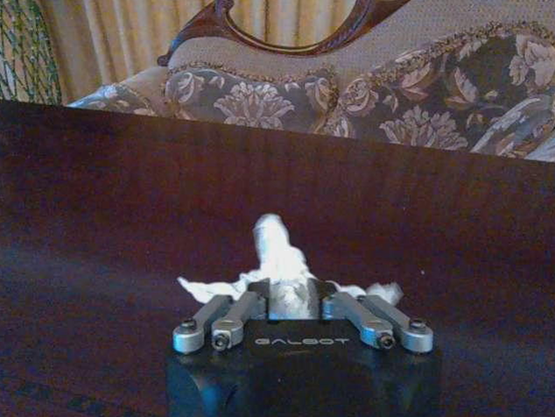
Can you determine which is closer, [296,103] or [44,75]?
[296,103]

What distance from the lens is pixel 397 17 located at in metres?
1.356

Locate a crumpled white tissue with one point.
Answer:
(276, 252)

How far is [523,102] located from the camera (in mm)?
1062

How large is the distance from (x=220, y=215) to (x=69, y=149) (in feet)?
0.765

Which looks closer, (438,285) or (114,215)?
(438,285)

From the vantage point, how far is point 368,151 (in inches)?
16.63

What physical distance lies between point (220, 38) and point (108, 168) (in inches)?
53.23

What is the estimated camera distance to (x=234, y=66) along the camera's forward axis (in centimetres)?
149.1

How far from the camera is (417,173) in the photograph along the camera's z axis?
38.4cm

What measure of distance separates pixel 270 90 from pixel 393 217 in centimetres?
116.5

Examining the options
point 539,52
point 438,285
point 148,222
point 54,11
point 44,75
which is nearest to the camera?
point 438,285

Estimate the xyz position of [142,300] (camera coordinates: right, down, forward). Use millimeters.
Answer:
(-93, 64, 233)

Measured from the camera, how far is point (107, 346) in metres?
0.205

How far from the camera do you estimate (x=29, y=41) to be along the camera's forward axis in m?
1.607

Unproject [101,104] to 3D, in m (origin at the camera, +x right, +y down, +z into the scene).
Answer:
(-0.612, -0.361, 1.178)

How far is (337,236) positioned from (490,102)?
1.173 metres

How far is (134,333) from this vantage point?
0.700 ft
